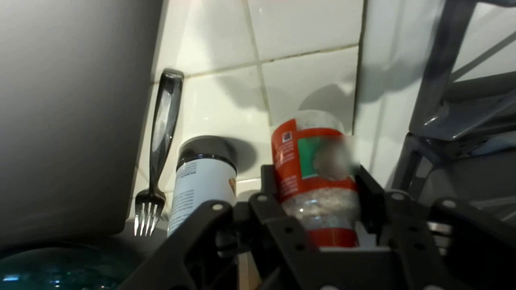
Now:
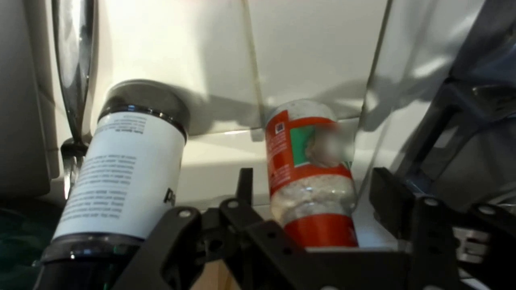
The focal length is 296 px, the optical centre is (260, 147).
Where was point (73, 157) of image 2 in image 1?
[142, 203]
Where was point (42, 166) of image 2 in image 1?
[124, 210]
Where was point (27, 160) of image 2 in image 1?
[116, 206]
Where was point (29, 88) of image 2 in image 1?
[131, 159]
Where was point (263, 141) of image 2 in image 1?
hidden
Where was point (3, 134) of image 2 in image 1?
[107, 189]
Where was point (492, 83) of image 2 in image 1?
[436, 136]
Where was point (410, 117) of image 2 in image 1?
[389, 159]
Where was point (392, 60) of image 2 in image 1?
[366, 124]
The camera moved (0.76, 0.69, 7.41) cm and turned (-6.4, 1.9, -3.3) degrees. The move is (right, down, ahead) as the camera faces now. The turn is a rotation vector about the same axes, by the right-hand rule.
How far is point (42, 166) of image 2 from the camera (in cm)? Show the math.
Same point in image 1: (124, 210)
Lens distortion: small
With the camera's turn undone = (124, 210) rotated by (6.4, -1.9, 3.3) degrees = (112, 169)
Shift in x = 112 - 42 = 70 px
Pixels from centre = 112 - 260 = -148 px
Depth = (focal length × move right - pixels from centre × move ahead) / shift = (296 × 0.76 - (-148) × 7.41) / 70 = (224.96 - (-1096.68)) / 70 = 1321.64 / 70 = 18.9 cm
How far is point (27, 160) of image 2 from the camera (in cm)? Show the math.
Same point in image 1: (116, 206)
Lens distortion: small
With the camera's turn undone = (116, 206) rotated by (6.4, -1.9, 3.3) degrees = (104, 164)
Shift in x = 104 - 27 = 77 px
Pixels from centre = 104 - 260 = -156 px
Depth = (focal length × move right - pixels from centre × move ahead) / shift = (296 × 0.76 - (-156) × 7.41) / 77 = (224.96 - (-1155.96)) / 77 = 1380.92 / 77 = 17.9 cm
